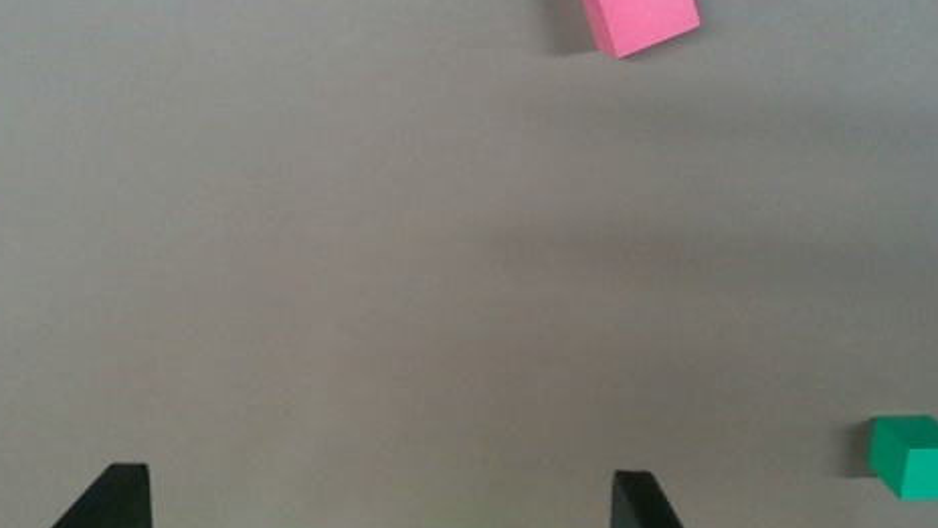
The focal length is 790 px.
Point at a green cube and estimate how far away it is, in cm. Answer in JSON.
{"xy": [920, 462], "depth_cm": 63.6}
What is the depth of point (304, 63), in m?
0.59
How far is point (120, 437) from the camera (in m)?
0.68
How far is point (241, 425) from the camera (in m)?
0.68
